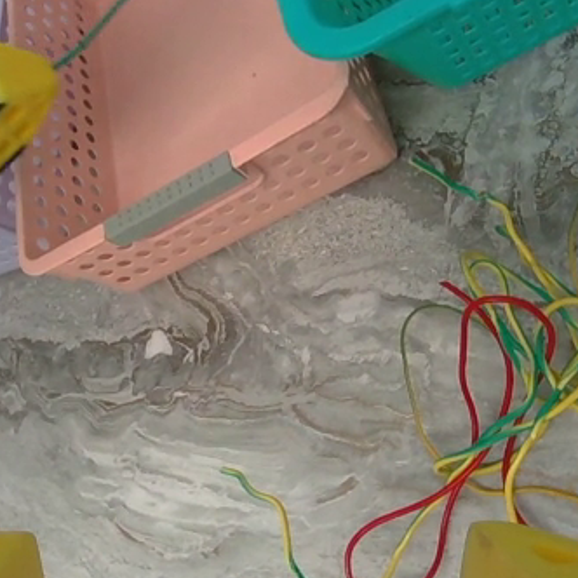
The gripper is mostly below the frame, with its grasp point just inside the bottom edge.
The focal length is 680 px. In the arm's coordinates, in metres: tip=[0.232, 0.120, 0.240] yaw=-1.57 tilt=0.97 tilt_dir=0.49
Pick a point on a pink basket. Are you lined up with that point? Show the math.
Pink basket: at (194, 127)
Going straight down, the gripper lands at: (576, 557)
Error right in the picture ~ -0.182 m
Error up in the picture ~ 0.269 m
Picture right, in the arm's axes = (cos(yaw), sin(yaw)) = (cos(-1.57), sin(-1.57)) = (0.001, -1.000)
Picture up, in the arm's axes = (-sin(yaw), cos(yaw)) = (1.000, 0.001)
Move = error right * picture right + error up * picture up = -0.182 * (0.001, -1.000) + 0.269 * (1.000, 0.001) = (0.269, 0.182) m
Goal = tip + move = (0.232, 0.120) + (0.269, 0.182) = (0.501, 0.302) m
Length of the move = sqrt(0.269**2 + 0.182**2) = 0.325 m
Lined up (within 0.02 m)? 0.325 >= 0.02, so no
